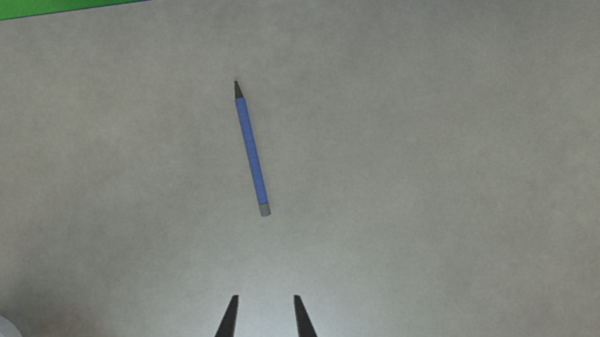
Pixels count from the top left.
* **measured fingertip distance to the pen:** 214mm
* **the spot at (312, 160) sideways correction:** 48mm to the right
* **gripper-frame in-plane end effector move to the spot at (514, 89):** 254mm to the right, 107mm up
